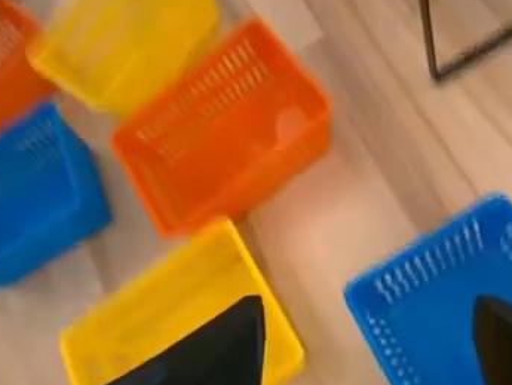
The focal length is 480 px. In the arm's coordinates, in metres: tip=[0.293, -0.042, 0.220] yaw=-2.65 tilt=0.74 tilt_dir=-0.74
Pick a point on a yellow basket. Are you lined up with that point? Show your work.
Yellow basket: at (193, 286)
Going straight down, the gripper lands at: (446, 367)
Offset right in the image ≈ -0.181 m
Offset up in the image ≈ 0.061 m
Image right, in the arm's axes = (cos(yaw), sin(yaw)) = (cos(-2.65), sin(-2.65)) = (-0.882, -0.472)
Image up, in the arm's axes = (-sin(yaw), cos(yaw)) = (0.472, -0.882)
Move = offset right × image right + offset up × image up = -0.181 × (-0.882, -0.472) + 0.061 × (0.472, -0.882) = (0.188, 0.032) m
New position = tip + move = (0.293, -0.042) + (0.188, 0.032) = (0.481, -0.010) m
Length of the move = √(0.188² + 0.032²) = 0.191 m
Lined up (within 0.02 m)? 0.191 ≥ 0.02, so no
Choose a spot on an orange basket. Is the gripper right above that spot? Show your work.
Orange basket: at (230, 131)
Going straight down, the gripper lands at: (446, 367)
Offset right in the image ≈ -0.167 m
Offset up in the image ≈ 0.198 m
Image right, in the arm's axes = (cos(yaw), sin(yaw)) = (cos(-2.65), sin(-2.65)) = (-0.882, -0.472)
Image up, in the arm's axes = (-sin(yaw), cos(yaw)) = (0.472, -0.882)
Move = offset right × image right + offset up × image up = -0.167 × (-0.882, -0.472) + 0.198 × (0.472, -0.882) = (0.241, -0.096) m
New position = tip + move = (0.293, -0.042) + (0.241, -0.096) = (0.534, -0.138) m
Length of the move = √(0.241² + (-0.096)²) = 0.259 m
Lined up (within 0.02 m)? 0.259 ≥ 0.02, so no
